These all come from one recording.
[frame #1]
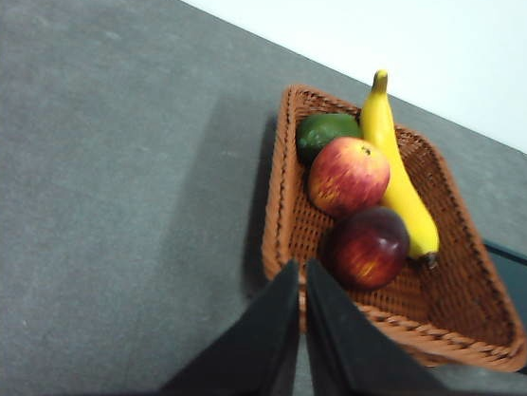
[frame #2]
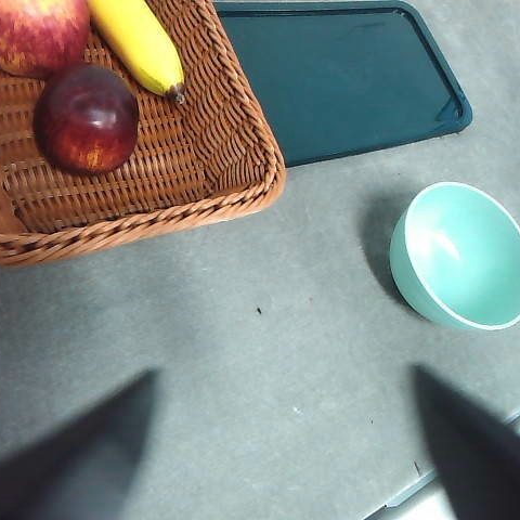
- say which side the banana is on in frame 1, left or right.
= right
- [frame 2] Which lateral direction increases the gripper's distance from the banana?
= right
